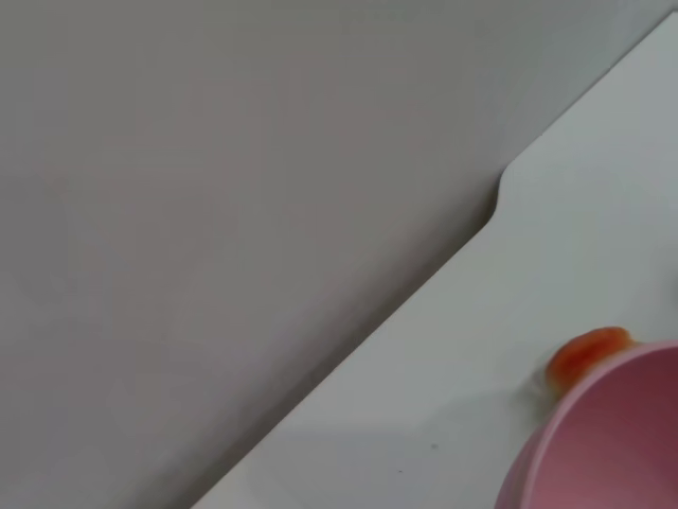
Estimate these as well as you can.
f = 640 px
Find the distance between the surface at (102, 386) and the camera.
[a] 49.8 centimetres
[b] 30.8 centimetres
[b]
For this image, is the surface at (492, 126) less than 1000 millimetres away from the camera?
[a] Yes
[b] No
[a]
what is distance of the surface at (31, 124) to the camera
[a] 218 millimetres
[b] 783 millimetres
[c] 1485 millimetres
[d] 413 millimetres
[a]
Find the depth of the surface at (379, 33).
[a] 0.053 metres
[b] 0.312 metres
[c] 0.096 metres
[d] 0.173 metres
[b]
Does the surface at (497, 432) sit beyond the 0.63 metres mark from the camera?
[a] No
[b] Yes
[a]
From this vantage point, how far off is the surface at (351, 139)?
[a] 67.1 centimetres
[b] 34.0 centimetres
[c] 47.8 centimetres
[b]
